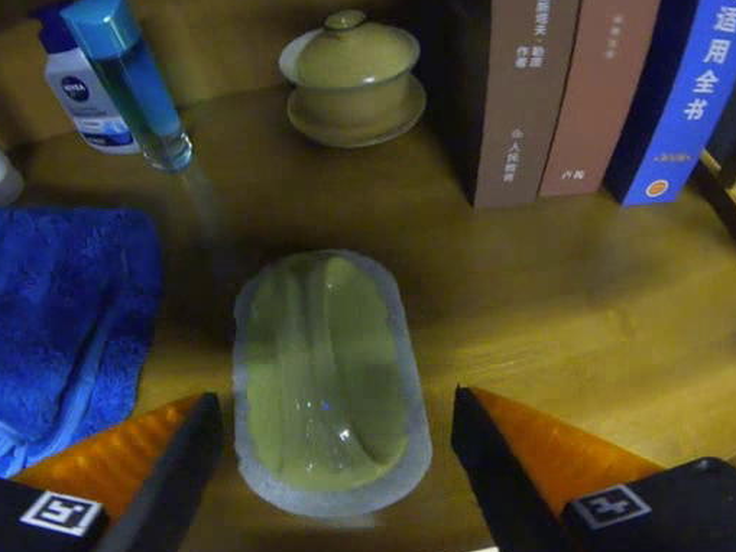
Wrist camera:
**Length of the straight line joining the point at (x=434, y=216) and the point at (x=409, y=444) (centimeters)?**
roughly 13.8 cm

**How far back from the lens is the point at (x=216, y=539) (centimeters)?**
I'd estimate 16.1 cm.

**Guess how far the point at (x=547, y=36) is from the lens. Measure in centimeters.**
Its depth is about 14.5 cm.

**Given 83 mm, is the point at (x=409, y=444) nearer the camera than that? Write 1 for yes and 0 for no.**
0

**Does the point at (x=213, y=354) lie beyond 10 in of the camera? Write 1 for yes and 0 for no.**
0

